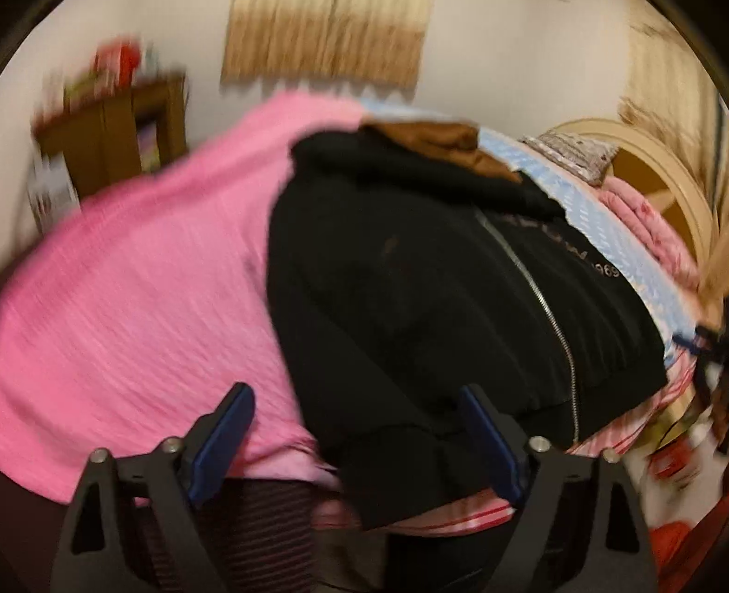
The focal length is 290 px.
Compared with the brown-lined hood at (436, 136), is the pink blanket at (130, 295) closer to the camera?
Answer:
Yes
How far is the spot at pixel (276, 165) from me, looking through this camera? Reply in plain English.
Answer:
The spot at pixel (276, 165) lies at roughly 33.2 cm from the camera.
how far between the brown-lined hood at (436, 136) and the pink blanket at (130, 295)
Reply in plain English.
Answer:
The straight-line distance between the brown-lined hood at (436, 136) and the pink blanket at (130, 295) is 43.0 cm.
